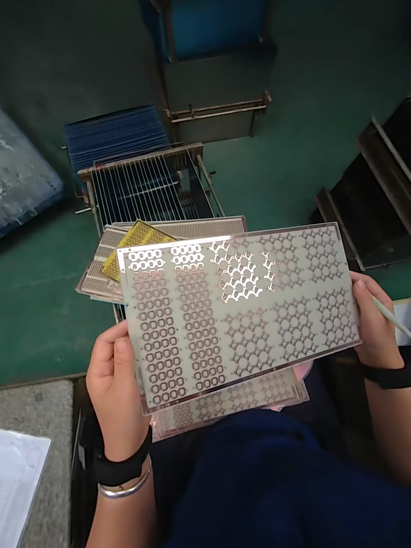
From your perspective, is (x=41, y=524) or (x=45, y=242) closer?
(x=41, y=524)

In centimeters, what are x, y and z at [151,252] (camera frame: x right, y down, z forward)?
(-6.3, -2.5, 25.5)

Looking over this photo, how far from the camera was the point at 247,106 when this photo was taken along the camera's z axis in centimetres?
117.6

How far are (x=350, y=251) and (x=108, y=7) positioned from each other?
230.3 centimetres

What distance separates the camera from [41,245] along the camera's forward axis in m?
1.124

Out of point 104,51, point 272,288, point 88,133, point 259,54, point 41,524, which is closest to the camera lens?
point 272,288

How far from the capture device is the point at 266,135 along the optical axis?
51.05 inches

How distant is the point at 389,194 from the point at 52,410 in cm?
105.2

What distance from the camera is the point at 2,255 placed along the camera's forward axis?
1064 millimetres

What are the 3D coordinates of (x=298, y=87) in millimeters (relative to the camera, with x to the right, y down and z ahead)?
(622, -1254, 1462)

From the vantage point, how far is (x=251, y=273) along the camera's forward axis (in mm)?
285

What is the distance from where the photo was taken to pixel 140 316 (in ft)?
0.799

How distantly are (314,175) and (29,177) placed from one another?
4.915 feet

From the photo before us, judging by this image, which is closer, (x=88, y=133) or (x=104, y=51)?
(x=88, y=133)

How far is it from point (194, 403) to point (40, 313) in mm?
930

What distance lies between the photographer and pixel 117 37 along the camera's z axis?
1.647 meters

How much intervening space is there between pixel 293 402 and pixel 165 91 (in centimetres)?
132.7

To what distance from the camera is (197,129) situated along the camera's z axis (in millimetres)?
1238

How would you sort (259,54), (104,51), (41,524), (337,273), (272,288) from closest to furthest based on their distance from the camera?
(272,288) < (337,273) < (41,524) < (259,54) < (104,51)

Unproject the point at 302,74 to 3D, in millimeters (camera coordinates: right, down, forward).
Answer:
(637, -1306, 1426)

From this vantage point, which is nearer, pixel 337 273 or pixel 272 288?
pixel 272 288

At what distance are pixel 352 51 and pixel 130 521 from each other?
2.185 metres

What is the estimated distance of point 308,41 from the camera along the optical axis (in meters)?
1.337
